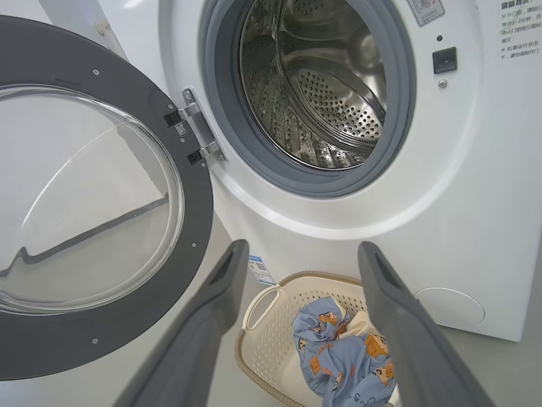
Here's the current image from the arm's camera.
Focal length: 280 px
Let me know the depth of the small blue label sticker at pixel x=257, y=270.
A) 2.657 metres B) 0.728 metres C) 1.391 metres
B
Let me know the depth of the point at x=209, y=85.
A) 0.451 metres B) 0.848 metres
A
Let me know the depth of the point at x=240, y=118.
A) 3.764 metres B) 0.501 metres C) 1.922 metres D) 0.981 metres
B
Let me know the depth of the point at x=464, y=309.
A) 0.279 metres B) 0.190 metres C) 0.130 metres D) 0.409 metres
D
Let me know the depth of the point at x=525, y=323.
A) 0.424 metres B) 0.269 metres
A
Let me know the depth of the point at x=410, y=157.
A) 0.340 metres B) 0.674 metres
A
